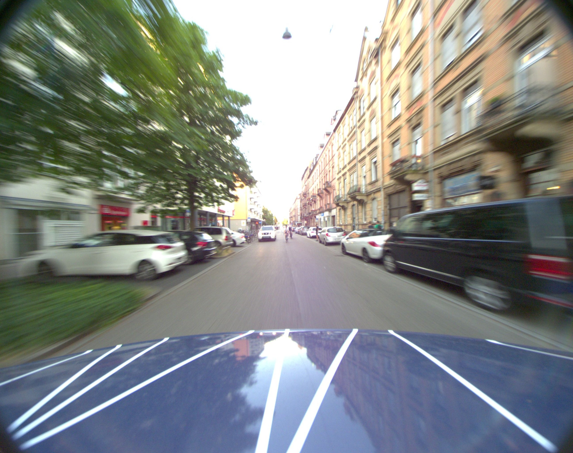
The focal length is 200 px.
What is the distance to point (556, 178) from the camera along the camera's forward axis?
610cm

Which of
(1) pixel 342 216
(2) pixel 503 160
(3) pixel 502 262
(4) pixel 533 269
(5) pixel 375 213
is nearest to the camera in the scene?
(4) pixel 533 269

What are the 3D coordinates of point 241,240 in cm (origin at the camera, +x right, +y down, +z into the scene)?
(-372, 94, 1640)

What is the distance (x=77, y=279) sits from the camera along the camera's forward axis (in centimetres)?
562

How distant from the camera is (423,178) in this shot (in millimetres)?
11478

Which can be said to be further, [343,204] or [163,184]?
[343,204]

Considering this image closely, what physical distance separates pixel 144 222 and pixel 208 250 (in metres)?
11.0

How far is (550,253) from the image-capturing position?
274 cm

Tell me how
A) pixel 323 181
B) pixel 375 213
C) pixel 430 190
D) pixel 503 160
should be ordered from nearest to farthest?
pixel 503 160
pixel 430 190
pixel 375 213
pixel 323 181

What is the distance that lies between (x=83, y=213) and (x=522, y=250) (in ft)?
55.0

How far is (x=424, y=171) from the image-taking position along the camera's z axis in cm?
1129

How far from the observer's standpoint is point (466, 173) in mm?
9019

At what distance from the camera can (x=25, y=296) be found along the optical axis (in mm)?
3940

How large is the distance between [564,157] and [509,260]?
19.8 feet

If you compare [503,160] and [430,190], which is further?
[430,190]

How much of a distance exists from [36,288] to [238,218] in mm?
44022

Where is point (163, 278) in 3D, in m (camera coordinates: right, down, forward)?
(-4.16, 1.67, 6.76)

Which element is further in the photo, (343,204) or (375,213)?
(343,204)

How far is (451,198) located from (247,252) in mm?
12000

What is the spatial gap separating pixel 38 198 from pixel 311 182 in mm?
49552

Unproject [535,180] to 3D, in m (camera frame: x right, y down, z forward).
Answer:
(8.47, -1.63, 6.88)

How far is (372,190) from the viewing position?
59.2ft

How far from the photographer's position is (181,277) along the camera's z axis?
22.8ft
